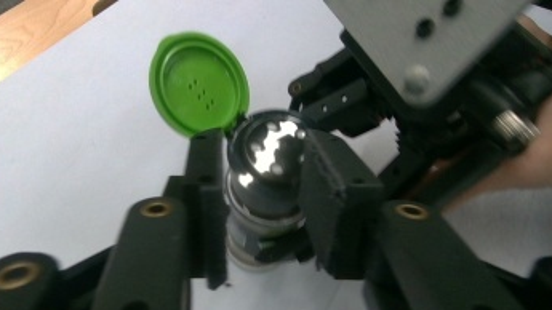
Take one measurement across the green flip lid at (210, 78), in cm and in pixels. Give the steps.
Real span ~ 3.8 cm
Edge pixels: (150, 93), (244, 71)
Apparent span = sqrt((244 - 150)**2 + (93 - 71)**2) = 97 px
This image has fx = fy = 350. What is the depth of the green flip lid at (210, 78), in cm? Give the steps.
Depth = focal length * real span / apparent span = 350 * 3.8 / 97 = 13.7 cm
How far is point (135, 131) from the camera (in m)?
0.260
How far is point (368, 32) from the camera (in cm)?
9.9
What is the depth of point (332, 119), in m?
0.164
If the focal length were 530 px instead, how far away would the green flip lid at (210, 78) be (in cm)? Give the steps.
Depth = focal length * real span / apparent span = 530 * 3.8 / 97 = 20.8 cm
